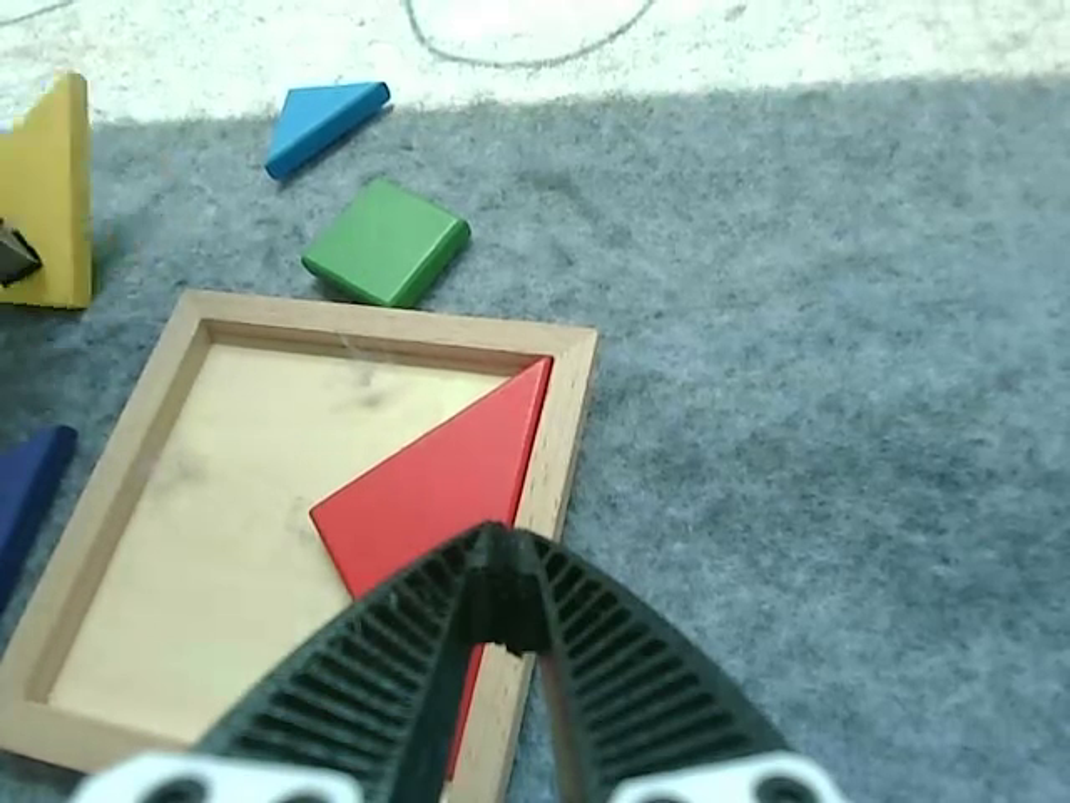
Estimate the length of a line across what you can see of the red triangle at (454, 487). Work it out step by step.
Real size ≈ 5.3 cm
Endpoints: (336, 564), (534, 436)
Size in the image = √((534 - 336)² + (564 - 436)²) = 236 px
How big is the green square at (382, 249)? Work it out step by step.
Real size ≈ 3.5 cm
Endpoints: (346, 292), (425, 201)
Size in the image = √((425 - 346)² + (292 - 201)²) = 121 px
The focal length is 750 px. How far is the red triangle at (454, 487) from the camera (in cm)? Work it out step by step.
Depth = focal length × real size / size in the image = 750 × 5.3 / 236 = 16.8 cm
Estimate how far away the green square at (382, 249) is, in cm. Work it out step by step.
Depth = focal length × real size / size in the image = 750 × 3.5 / 121 = 21.7 cm
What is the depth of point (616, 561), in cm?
16.9
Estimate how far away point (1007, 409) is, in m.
0.17
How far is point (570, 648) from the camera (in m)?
0.10
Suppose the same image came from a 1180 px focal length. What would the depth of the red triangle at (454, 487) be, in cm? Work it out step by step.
Depth = focal length × real size / size in the image = 1180 × 5.3 / 236 = 26.5 cm
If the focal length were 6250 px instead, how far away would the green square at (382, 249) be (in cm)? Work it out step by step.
Depth = focal length × real size / size in the image = 6250 × 3.5 / 121 = 180.8 cm
